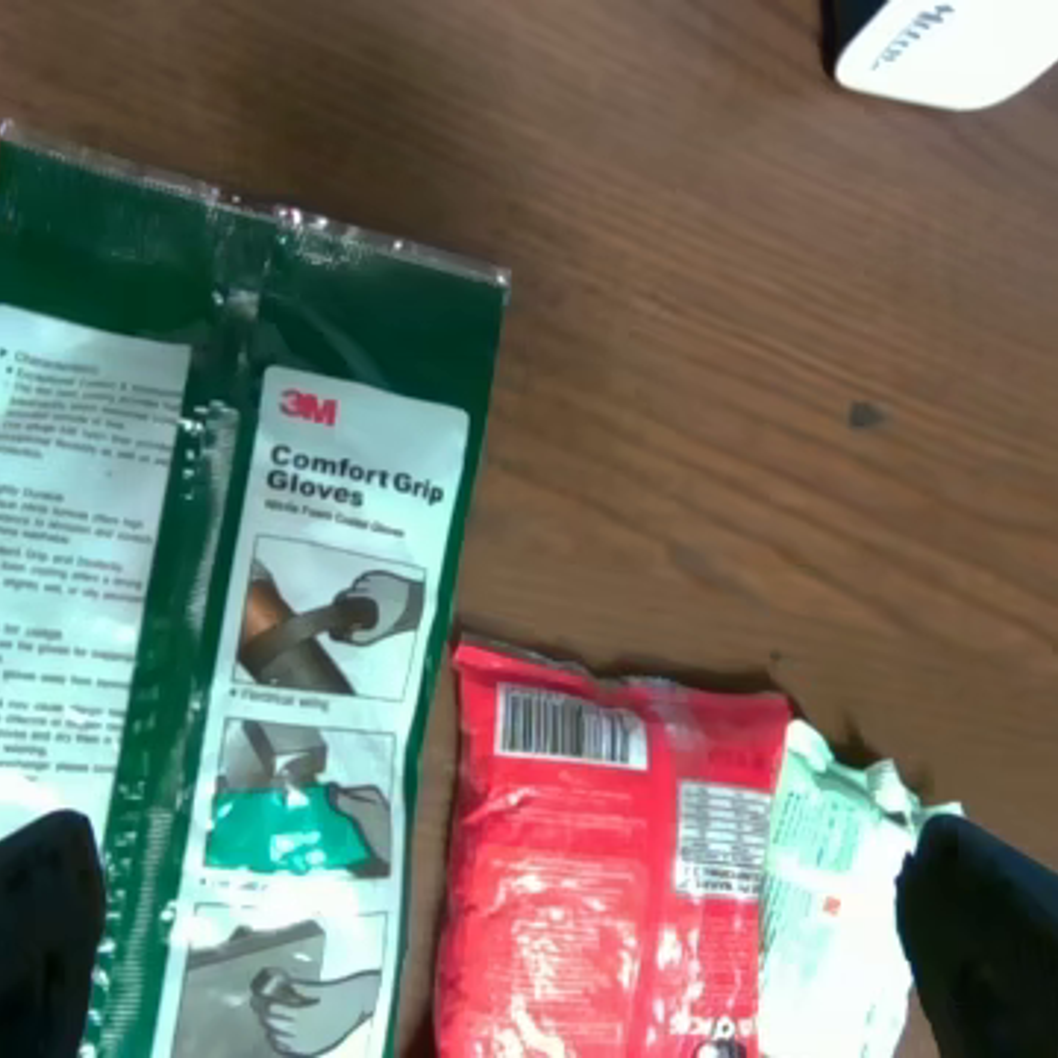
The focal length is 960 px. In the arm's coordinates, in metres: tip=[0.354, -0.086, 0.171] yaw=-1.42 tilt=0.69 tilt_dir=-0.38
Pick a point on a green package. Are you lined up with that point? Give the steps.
Green package: at (224, 377)
Spot straight below the gripper: (242, 736)
Offset right in the picture ≈ -0.009 m
Offset up in the picture ≈ 0.094 m
Picture right, in the arm's axes = (cos(yaw), sin(yaw)) = (cos(-1.42), sin(-1.42)) = (0.150, -0.989)
Picture up, in the arm's axes = (-sin(yaw), cos(yaw)) = (0.989, 0.150)
Move = offset right × picture right + offset up × picture up = -0.009 × (0.150, -0.989) + 0.094 × (0.989, 0.150) = (0.092, 0.023) m
Goal = tip + move = (0.354, -0.086) + (0.092, 0.023) = (0.446, -0.063) m
Distance to move = √(0.092² + 0.023²) = 0.095 m
Lined up (within 0.02 m)? 0.095 ≥ 0.02, so no
